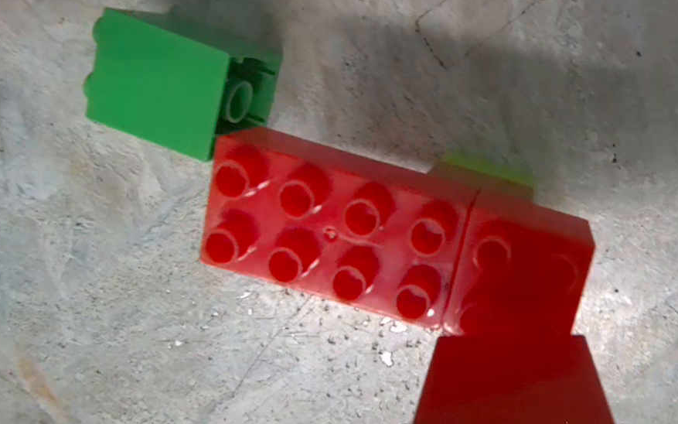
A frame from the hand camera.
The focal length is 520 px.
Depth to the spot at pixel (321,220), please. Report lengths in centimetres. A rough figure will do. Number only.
14
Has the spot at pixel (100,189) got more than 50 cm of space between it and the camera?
No.
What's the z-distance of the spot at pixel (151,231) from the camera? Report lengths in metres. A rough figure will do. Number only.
0.22
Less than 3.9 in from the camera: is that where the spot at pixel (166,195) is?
No.
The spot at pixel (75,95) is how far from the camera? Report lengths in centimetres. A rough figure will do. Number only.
22
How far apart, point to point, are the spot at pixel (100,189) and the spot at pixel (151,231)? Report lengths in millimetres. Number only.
23
